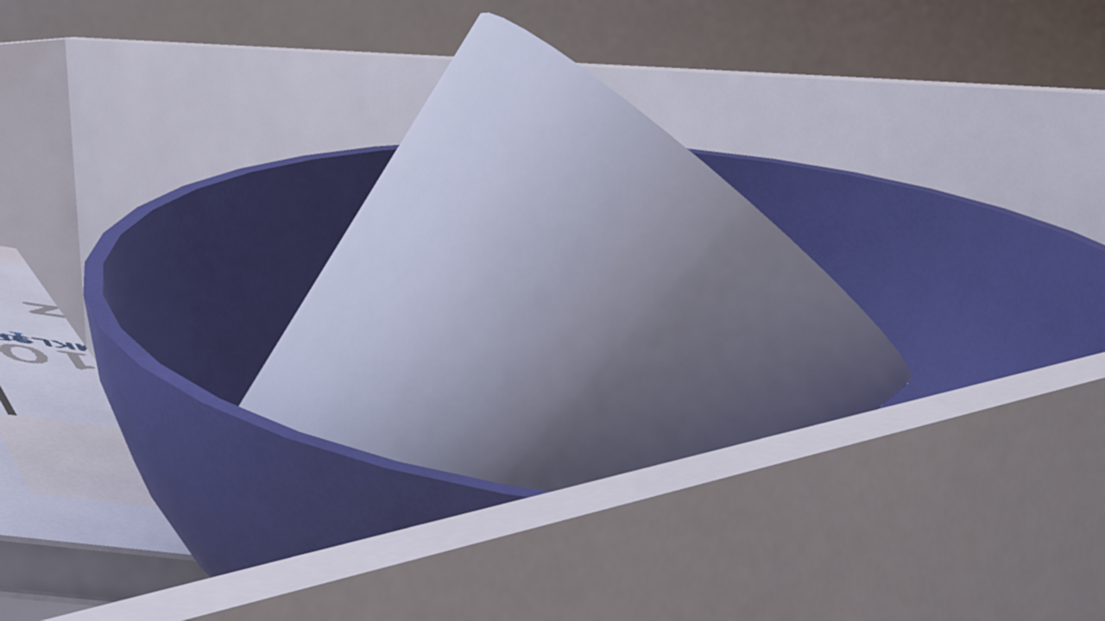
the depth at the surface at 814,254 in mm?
489 mm.

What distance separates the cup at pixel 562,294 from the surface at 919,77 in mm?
3866 mm.

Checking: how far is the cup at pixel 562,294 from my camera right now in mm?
347 mm.

